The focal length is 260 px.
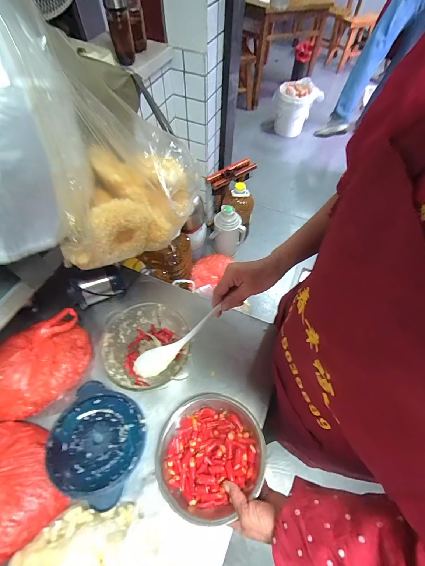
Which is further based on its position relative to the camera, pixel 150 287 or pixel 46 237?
pixel 150 287

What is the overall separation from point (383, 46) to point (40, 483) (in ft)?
9.487

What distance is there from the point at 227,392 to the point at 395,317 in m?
0.441

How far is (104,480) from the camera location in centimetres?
46.2

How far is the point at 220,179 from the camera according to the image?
4.926ft

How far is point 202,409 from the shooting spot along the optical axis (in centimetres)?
52.2

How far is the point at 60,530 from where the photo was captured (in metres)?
0.429

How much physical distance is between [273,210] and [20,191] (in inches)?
66.30

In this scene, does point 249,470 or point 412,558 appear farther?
point 249,470

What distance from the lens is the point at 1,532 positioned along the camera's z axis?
400 mm

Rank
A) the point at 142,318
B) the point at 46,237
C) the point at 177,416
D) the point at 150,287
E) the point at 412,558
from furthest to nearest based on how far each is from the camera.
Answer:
the point at 150,287, the point at 142,318, the point at 177,416, the point at 46,237, the point at 412,558

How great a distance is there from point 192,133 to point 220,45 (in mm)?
364

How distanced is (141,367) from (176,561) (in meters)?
0.322

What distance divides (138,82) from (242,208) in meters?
1.001

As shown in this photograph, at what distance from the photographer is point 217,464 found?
1.473ft

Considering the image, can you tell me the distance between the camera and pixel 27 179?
0.328 metres

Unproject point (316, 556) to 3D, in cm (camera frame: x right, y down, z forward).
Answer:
(11.9, 31.3, 30.0)

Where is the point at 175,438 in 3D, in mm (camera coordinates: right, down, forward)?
(-69, 289, 486)

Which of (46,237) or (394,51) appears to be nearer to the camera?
(46,237)

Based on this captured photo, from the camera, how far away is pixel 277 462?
44.94 inches

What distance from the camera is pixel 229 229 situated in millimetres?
1457

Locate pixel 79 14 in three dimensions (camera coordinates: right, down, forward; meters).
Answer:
(-0.535, -1.083, 1.057)

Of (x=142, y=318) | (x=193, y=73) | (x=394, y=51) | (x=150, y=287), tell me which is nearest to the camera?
(x=142, y=318)
